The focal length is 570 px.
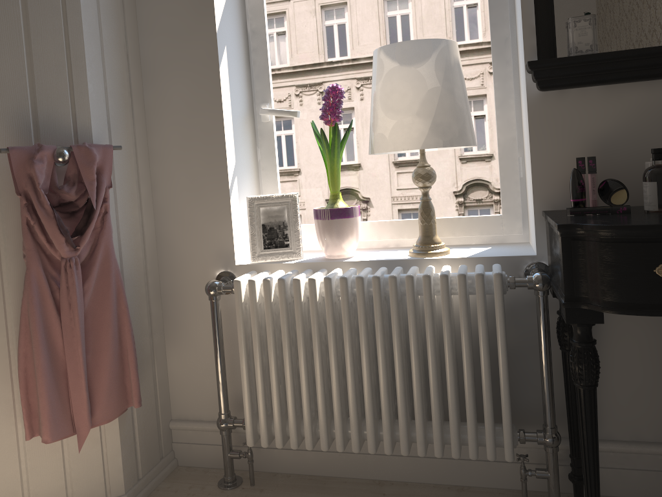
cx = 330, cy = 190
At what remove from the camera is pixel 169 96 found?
193 cm

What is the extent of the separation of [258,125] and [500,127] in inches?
33.8

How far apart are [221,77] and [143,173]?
417 mm

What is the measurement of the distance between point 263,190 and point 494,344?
966mm

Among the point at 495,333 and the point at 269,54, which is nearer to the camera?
the point at 495,333

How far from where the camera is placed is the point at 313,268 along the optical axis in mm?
1832

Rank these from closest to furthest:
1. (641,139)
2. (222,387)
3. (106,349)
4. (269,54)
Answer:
(641,139)
(106,349)
(222,387)
(269,54)

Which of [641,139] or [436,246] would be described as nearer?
[641,139]

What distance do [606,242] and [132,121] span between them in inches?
57.5

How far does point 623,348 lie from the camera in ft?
5.27

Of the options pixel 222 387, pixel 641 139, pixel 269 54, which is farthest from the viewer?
pixel 269 54

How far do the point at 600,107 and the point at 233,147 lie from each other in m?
1.14

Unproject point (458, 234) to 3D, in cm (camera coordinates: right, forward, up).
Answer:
(43, 195, -15)

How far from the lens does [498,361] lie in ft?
5.57

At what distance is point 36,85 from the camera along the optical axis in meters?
1.61

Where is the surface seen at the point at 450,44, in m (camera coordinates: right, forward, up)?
(0.36, 1.70, 0.44)

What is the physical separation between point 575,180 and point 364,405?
86 cm

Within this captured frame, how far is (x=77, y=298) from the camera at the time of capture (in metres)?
1.60

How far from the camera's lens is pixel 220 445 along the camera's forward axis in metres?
1.94

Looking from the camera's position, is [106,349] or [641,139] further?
[106,349]

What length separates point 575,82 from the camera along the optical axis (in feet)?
5.16

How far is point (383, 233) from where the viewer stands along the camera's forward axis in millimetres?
2011

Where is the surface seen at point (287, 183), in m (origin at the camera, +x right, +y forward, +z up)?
(-0.16, 2.11, 0.03)
